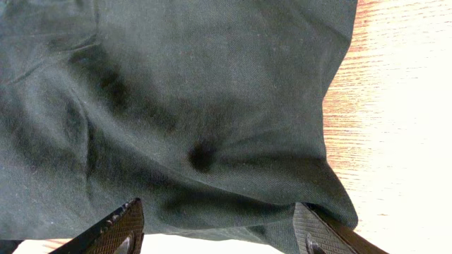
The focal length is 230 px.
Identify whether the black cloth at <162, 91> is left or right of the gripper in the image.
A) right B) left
B)
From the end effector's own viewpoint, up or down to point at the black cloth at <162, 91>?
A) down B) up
B)
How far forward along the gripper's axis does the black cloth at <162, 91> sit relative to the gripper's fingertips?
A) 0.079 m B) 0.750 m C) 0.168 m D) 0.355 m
A)
